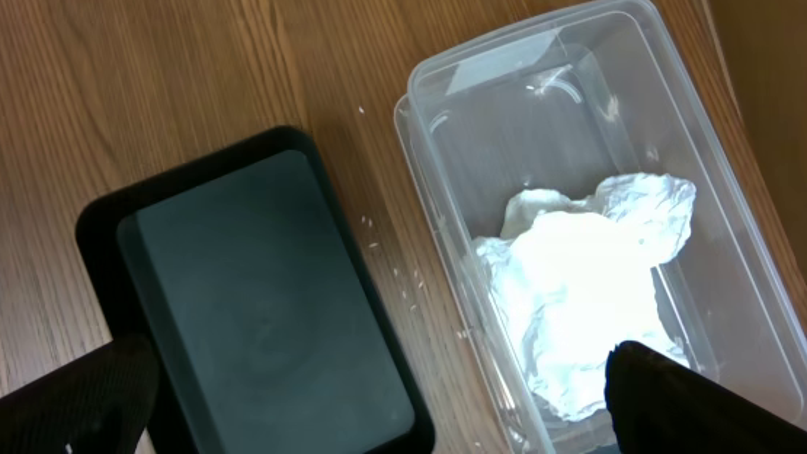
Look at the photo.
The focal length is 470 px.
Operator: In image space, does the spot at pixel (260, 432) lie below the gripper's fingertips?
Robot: Yes.
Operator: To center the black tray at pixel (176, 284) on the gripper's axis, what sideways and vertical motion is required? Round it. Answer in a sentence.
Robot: It's 17 centimetres to the left and 16 centimetres down in the gripper's frame.
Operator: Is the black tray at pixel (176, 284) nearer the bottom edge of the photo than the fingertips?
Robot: No.
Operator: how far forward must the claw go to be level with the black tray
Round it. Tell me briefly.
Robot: Estimated 24 centimetres.
